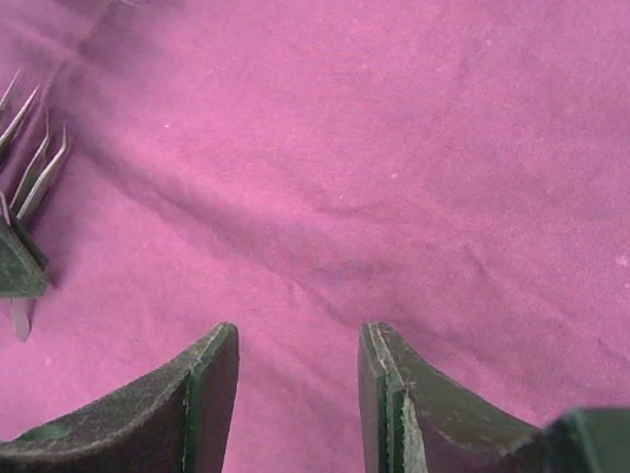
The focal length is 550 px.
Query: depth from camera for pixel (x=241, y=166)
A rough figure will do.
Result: Around 26 centimetres
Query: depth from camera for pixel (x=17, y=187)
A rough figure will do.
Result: Around 30 centimetres
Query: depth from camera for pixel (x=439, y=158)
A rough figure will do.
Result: Around 23 centimetres
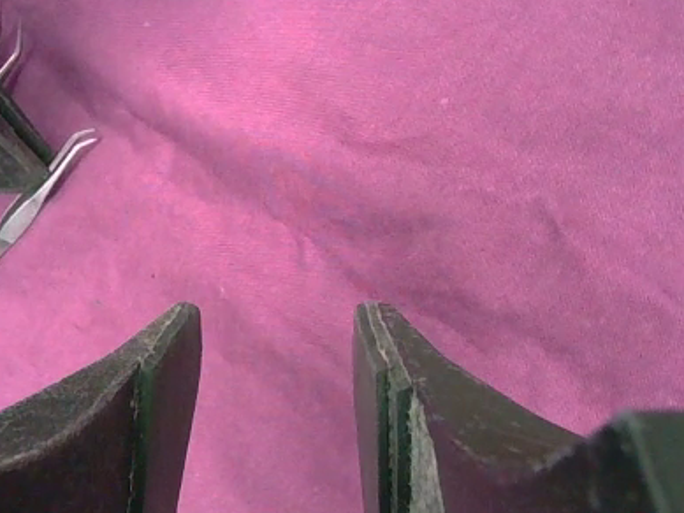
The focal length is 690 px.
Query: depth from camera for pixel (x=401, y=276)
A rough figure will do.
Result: Around 23 centimetres
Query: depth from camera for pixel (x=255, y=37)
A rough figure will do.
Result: Around 25 centimetres
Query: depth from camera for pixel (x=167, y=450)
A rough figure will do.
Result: Around 12 centimetres
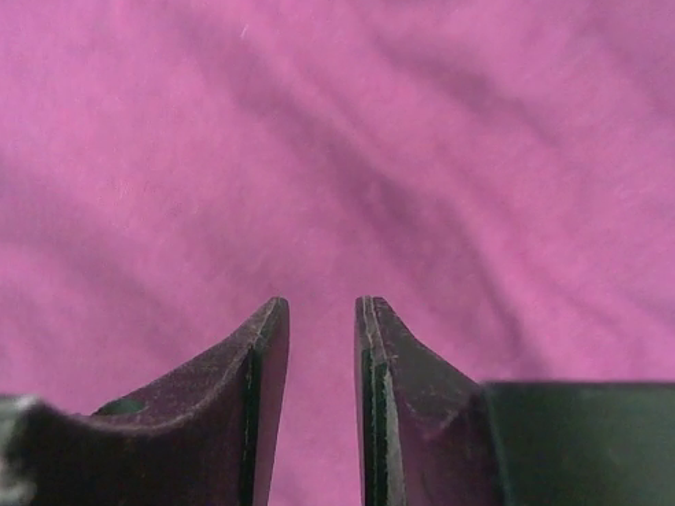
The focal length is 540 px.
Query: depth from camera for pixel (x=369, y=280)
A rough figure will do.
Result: Around 21 centimetres
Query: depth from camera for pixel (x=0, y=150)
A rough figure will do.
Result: Around 22 centimetres
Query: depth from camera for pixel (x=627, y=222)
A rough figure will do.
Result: Around 19 centimetres
